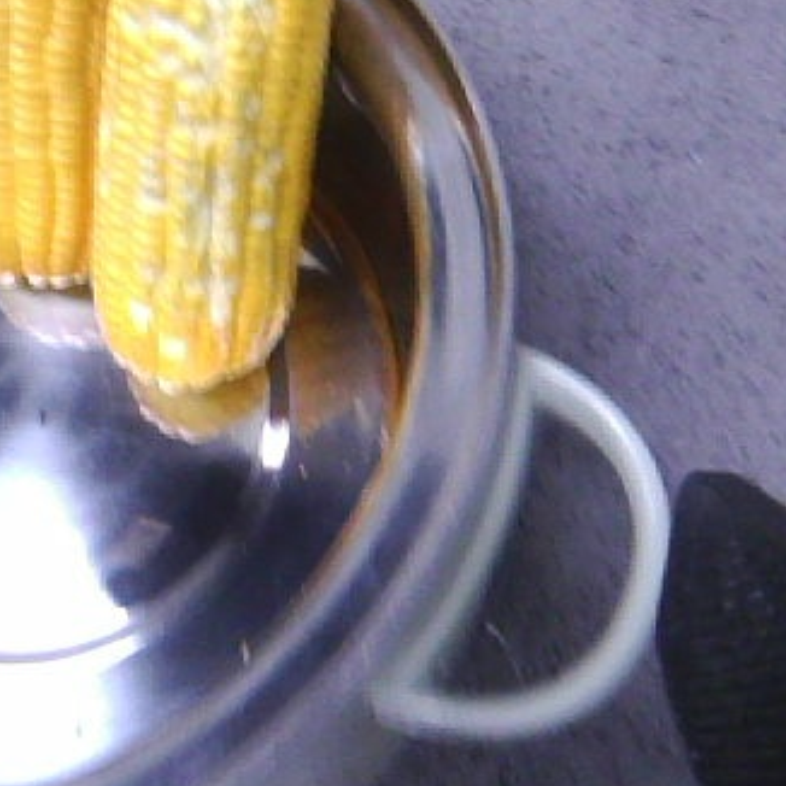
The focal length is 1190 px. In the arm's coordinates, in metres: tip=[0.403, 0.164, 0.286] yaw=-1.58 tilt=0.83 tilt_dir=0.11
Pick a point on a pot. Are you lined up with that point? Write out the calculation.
Pot: pixel (194, 606)
Spot straight below the gripper: (356, 672)
Gap right in the image ~ -0.046 m
Gap up in the image ~ 0.027 m
Image right, in the arm's axes = (cos(yaw), sin(yaw)) = (cos(-1.58), sin(-1.58)) = (-0.009, -1.000)
Image up, in the arm's axes = (-sin(yaw), cos(yaw)) = (1.000, -0.009)
Move = gap right * image right + gap up * image up = -0.046 * (-0.009, -1.000) + 0.027 * (1.000, -0.009) = (0.027, 0.046) m
Goal = tip + move = (0.403, 0.164) + (0.027, 0.046) = (0.430, 0.210) m
Length of the move = sqrt(0.027**2 + 0.046**2) = 0.053 m
Lined up (within 0.02 m)? 0.053 >= 0.02, so no
